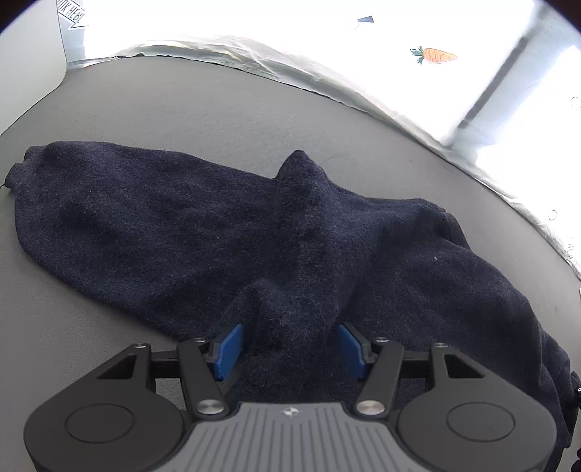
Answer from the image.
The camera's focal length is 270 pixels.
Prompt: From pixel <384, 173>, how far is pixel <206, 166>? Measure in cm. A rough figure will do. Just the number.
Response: 22

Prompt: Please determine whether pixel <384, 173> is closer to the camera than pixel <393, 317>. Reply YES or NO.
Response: NO.

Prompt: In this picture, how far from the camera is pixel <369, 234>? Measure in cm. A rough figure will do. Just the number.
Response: 22

